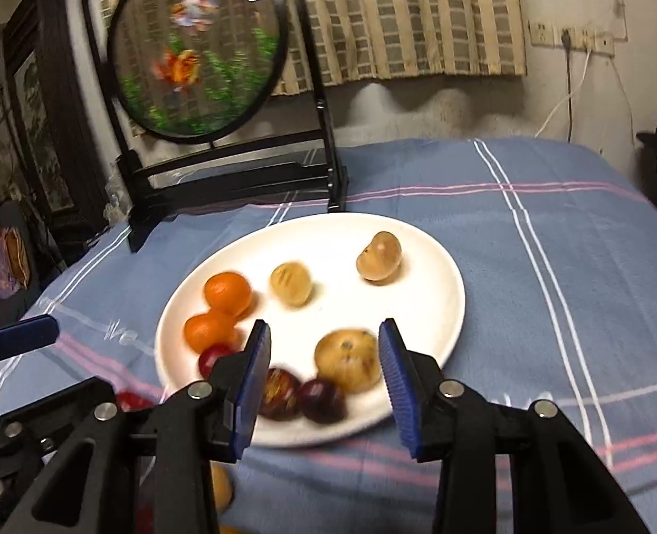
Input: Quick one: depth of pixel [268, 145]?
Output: 0.416 metres
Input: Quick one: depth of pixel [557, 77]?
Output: 0.705 metres
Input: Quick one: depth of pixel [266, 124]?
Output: 1.060 metres
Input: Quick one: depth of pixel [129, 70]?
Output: 0.357 metres
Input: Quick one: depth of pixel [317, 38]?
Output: 0.746 metres
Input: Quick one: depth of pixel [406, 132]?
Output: 0.978 metres
